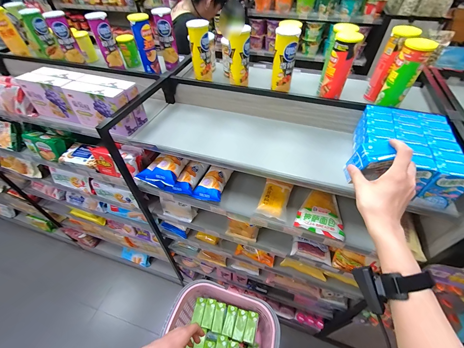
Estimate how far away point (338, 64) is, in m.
0.639
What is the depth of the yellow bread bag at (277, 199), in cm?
72.4
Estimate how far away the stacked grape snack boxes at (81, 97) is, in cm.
73.7
